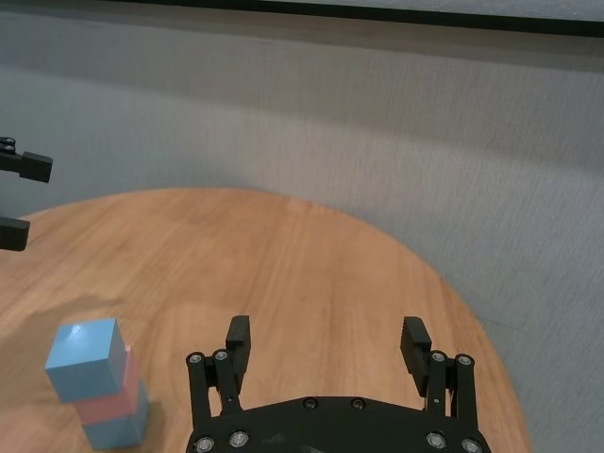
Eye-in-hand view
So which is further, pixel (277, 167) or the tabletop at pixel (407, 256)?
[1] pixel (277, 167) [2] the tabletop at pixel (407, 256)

[1] pixel (277, 167)

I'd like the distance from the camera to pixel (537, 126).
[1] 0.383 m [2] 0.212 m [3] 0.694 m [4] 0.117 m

[1] 0.383 m

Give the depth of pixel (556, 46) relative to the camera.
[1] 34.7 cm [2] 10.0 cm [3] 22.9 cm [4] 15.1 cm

[1] 34.7 cm

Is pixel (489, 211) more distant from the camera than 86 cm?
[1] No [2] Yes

[1] No

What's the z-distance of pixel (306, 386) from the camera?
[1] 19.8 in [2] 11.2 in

[2] 11.2 in

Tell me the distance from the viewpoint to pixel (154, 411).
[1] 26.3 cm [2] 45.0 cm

[1] 26.3 cm

